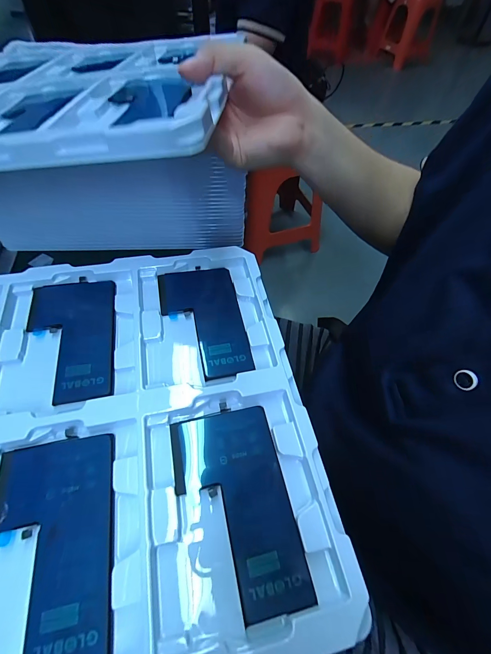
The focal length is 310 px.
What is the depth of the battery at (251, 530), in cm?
18.5
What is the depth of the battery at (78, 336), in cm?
24.2
